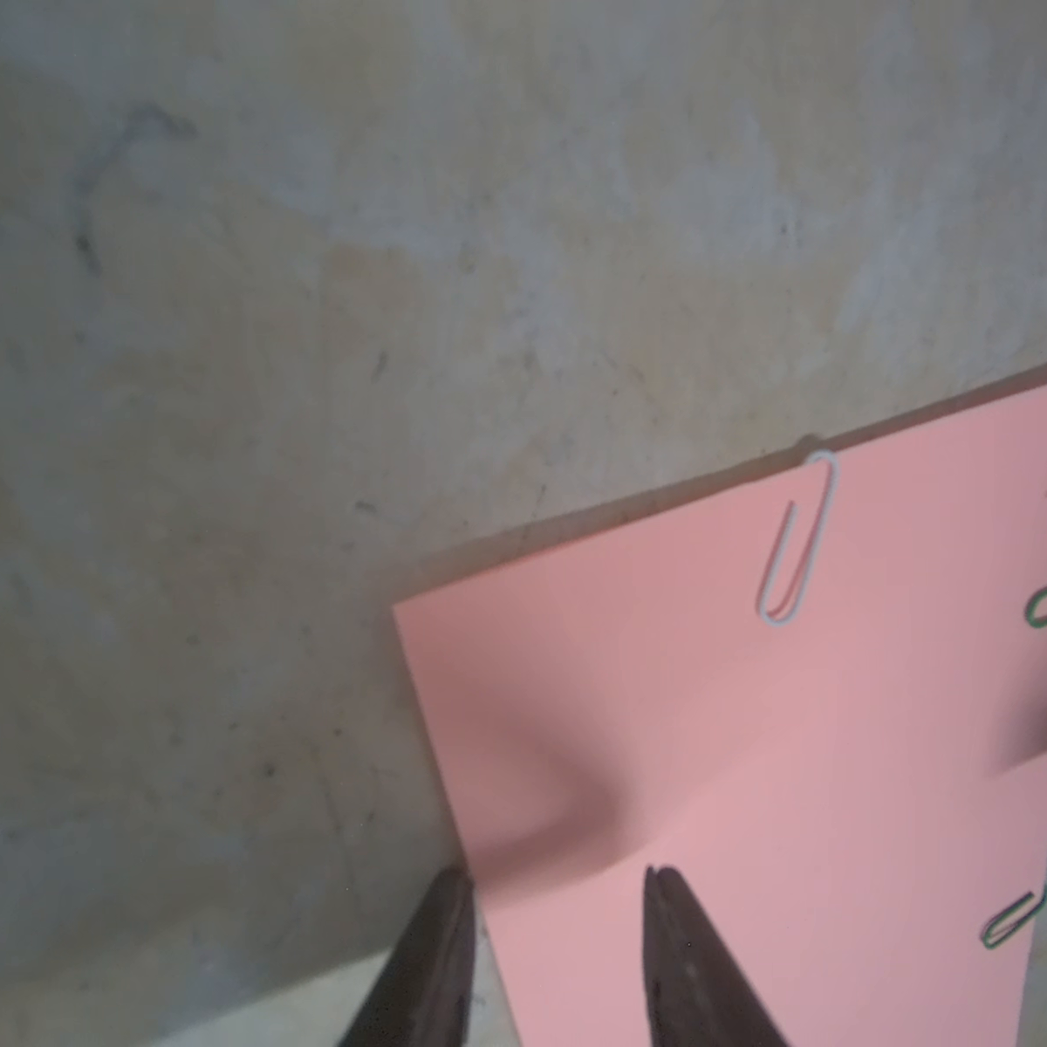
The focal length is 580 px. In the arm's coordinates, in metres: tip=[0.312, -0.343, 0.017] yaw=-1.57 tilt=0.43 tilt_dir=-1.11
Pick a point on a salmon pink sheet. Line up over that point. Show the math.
Salmon pink sheet: at (817, 769)
Where the gripper would land: (540, 882)
Error right in the image ≈ 0.057 m
Error up in the image ≈ 0.006 m
Image right, in the arm's axes = (cos(yaw), sin(yaw)) = (cos(-1.57), sin(-1.57)) = (0.001, -1.000)
Image up, in the arm's axes = (-sin(yaw), cos(yaw)) = (1.000, 0.001)
Move = error right · image right + error up · image up = 0.057 · (0.001, -1.000) + 0.006 · (1.000, 0.001) = (0.006, -0.057) m
Goal = tip + move = (0.312, -0.343) + (0.006, -0.057) = (0.318, -0.400) m
Distance to move = √(0.006² + (-0.057)²) = 0.057 m
Already lined up (within 0.02 m)? 0.057 ≥ 0.02, so no
